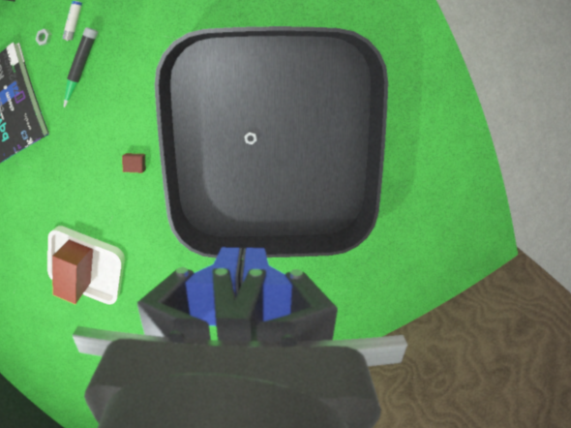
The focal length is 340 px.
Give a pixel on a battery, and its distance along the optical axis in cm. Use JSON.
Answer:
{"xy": [72, 20], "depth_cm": 30.8}

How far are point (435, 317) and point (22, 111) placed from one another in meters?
0.693

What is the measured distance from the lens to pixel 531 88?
3.974ft

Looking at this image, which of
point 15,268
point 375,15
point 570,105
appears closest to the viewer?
point 375,15

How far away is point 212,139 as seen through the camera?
0.393 m

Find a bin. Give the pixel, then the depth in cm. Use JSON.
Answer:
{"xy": [296, 148], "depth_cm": 40.4}

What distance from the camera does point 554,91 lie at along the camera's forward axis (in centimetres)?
121.8

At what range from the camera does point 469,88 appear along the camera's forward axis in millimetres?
386

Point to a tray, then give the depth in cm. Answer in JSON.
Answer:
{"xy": [102, 263], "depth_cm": 45.2}

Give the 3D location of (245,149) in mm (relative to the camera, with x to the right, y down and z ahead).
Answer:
(-48, -77, 400)

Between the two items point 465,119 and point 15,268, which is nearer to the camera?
point 465,119

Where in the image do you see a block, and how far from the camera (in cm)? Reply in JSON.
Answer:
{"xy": [134, 163], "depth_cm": 38.4}

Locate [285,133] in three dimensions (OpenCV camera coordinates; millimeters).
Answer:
(0, -96, 395)

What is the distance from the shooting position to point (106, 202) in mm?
418

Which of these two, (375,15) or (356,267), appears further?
(356,267)

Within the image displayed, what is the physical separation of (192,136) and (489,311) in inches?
19.72

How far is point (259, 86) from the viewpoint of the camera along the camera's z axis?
0.372 metres

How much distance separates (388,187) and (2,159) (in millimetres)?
549

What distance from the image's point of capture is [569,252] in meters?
1.610

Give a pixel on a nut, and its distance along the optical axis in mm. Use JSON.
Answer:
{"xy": [248, 140], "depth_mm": 391}

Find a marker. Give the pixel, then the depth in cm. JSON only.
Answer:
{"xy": [79, 61], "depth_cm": 32.7}

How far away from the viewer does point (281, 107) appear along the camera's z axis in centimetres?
38.3

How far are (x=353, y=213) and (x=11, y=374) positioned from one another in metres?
0.856
